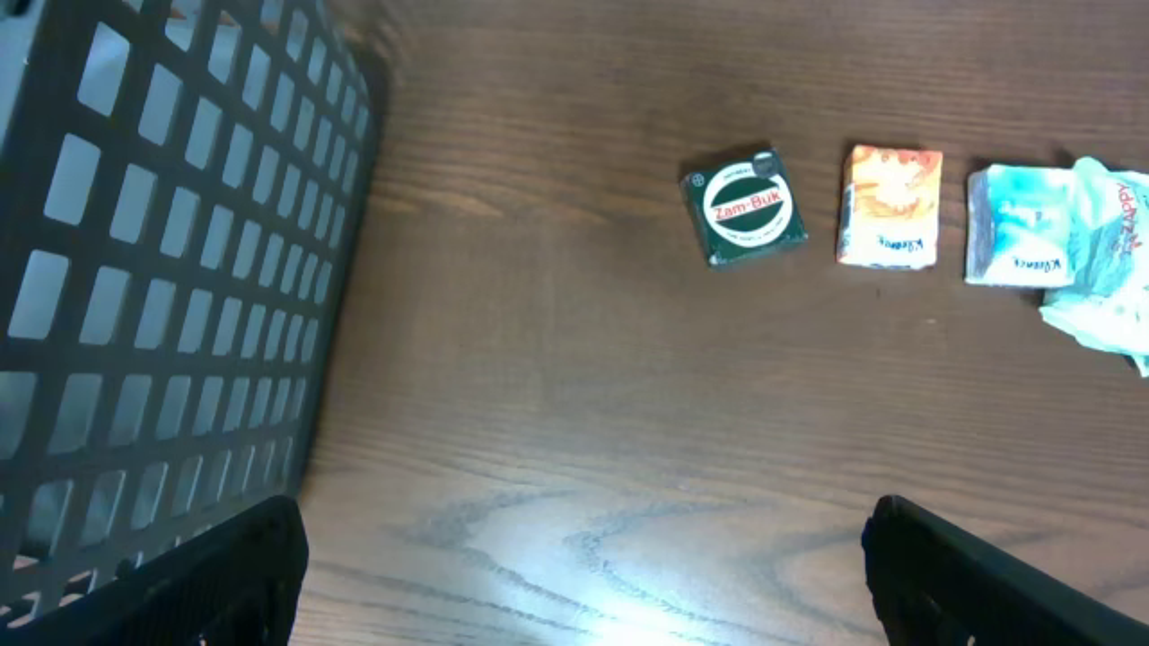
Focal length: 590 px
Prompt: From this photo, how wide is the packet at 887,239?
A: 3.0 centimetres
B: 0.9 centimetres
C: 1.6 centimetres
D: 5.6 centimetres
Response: D

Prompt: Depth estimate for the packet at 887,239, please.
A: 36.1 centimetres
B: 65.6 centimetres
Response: A

